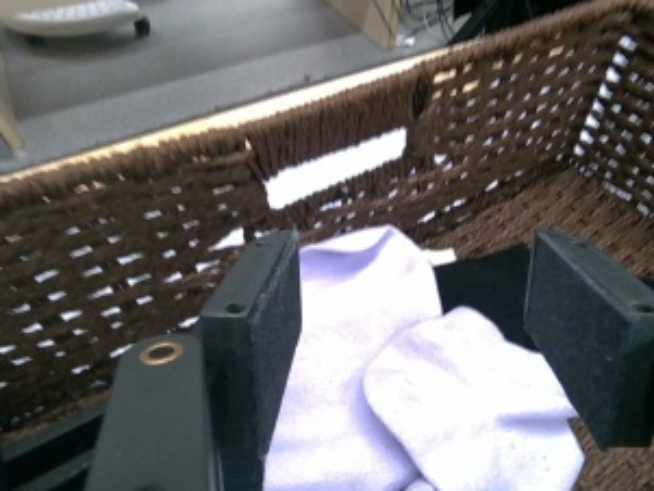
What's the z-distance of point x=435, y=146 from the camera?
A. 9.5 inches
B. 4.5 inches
A.
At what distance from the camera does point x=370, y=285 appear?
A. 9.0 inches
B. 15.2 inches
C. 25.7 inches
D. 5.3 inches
A.
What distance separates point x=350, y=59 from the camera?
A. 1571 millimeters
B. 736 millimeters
A.
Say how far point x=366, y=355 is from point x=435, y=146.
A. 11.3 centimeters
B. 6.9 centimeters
A.
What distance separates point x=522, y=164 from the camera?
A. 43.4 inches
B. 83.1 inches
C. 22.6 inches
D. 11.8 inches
D.
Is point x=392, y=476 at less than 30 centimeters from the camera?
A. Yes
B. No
A.
